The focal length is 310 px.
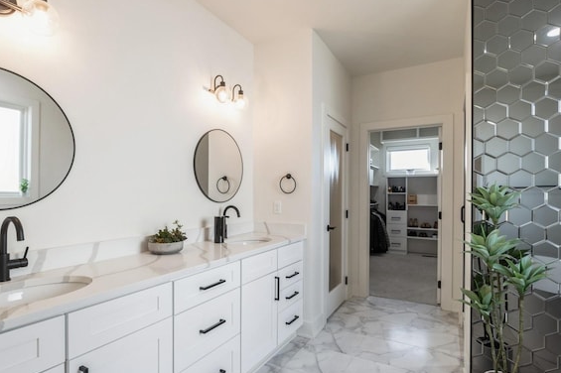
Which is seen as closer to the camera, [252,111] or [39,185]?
[39,185]

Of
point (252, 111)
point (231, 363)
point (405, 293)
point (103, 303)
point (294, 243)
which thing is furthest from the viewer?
point (405, 293)

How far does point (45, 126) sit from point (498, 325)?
8.48 feet

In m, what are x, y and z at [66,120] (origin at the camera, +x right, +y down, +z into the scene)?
(-1.09, -0.34, 1.61)

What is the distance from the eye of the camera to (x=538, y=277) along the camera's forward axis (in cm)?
156

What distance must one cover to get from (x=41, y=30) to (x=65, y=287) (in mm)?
1153

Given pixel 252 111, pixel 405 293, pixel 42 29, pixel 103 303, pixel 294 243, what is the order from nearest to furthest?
1. pixel 103 303
2. pixel 42 29
3. pixel 294 243
4. pixel 252 111
5. pixel 405 293

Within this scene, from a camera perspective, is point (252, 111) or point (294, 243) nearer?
point (294, 243)

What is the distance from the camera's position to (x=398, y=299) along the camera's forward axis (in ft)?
12.3

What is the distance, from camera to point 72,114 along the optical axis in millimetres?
1645

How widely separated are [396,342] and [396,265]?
9.90ft

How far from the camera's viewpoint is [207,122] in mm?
2526

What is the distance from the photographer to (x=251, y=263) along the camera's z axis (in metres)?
2.05

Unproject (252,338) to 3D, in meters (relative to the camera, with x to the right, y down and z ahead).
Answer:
(-0.18, 1.01, 2.05)

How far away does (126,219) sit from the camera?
1872 mm

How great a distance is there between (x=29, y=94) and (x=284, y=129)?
6.16 ft

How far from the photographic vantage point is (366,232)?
3.81 meters

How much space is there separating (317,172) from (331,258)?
3.46 ft

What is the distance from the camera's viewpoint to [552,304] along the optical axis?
1844 millimetres

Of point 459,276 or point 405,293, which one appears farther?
point 405,293

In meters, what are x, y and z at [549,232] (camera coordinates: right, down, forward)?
(1.62, 0.28, 1.86)

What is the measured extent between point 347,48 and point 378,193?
4400 millimetres

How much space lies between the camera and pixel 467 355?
208cm
